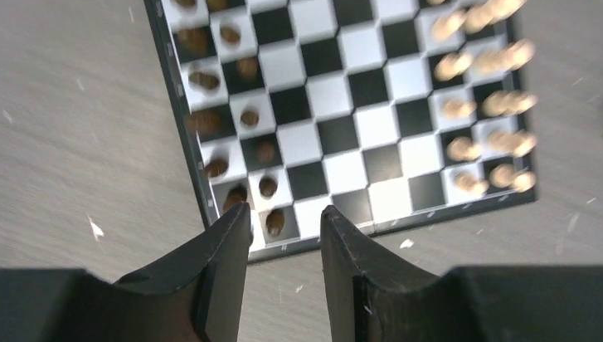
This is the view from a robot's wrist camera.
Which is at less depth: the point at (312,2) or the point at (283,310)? It's the point at (312,2).
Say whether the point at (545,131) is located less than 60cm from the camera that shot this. yep
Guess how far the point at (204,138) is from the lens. Roughly 29.0cm.
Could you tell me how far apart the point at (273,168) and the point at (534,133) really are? Somewhere around 23.1cm.
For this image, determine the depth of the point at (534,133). It's about 31.8cm away.
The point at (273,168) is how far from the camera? Somewhere near 29.7cm.
